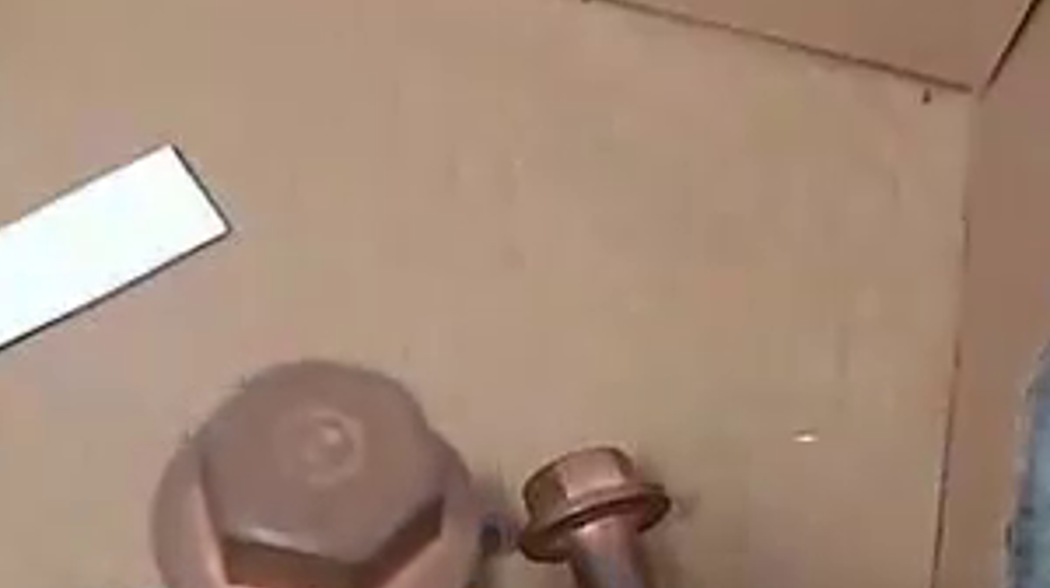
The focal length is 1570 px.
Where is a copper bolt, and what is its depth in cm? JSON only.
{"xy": [593, 502], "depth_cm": 20.3}
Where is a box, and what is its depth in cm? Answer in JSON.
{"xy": [663, 36], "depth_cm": 26.5}
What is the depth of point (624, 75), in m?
0.261
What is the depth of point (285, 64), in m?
0.260
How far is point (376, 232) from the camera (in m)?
0.245
